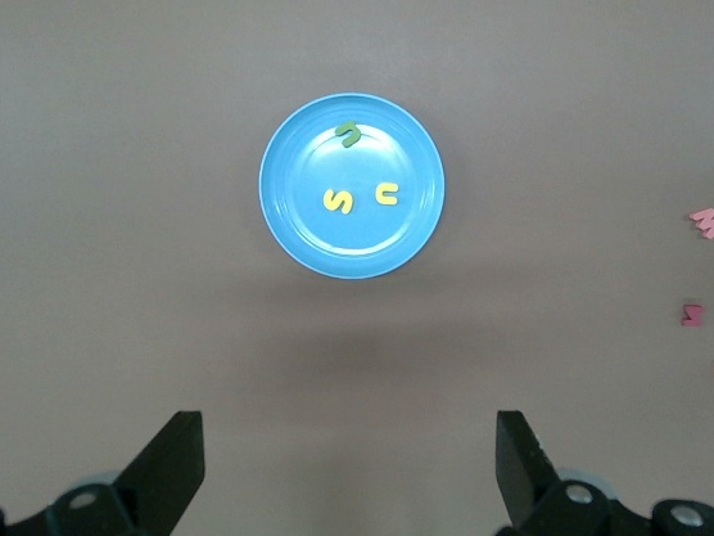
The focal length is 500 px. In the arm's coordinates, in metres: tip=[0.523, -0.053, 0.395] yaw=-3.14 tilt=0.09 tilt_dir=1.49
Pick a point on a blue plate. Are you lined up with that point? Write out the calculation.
Blue plate: at (351, 175)
Going straight down, the gripper lands at: (376, 228)
Gap right in the picture ≈ -0.026 m
Gap up in the picture ≈ 0.059 m
Picture right, in the arm's axes = (cos(yaw), sin(yaw)) = (cos(-3.14), sin(-3.14)) = (-1.000, -0.002)
Picture up, in the arm's axes = (-sin(yaw), cos(yaw)) = (0.002, -1.000)
Move = gap right × picture right + gap up × picture up = -0.026 × (-1.000, -0.002) + 0.059 × (0.002, -1.000) = (0.026, -0.059) m
Goal = tip + move = (0.523, -0.053) + (0.026, -0.059) = (0.549, -0.112) m
Length of the move = √(0.026² + (-0.059)²) = 0.064 m
Lined up (within 0.02 m)? 0.064 ≥ 0.02, so no
